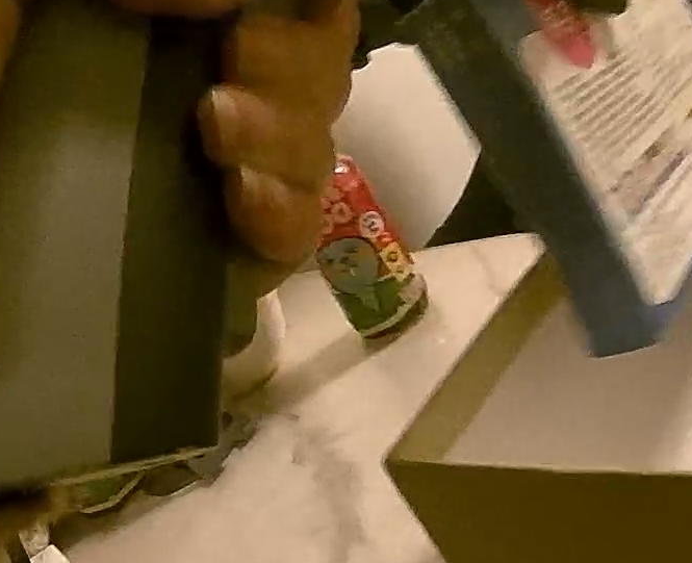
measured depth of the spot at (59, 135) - 106 mm
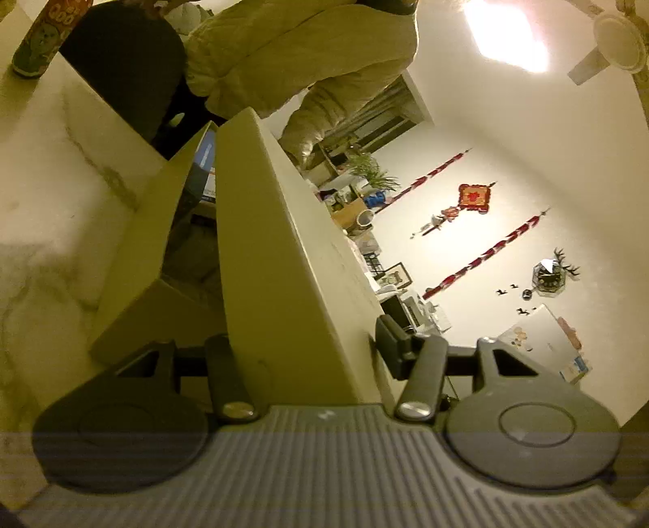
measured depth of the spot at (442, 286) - 2306 mm
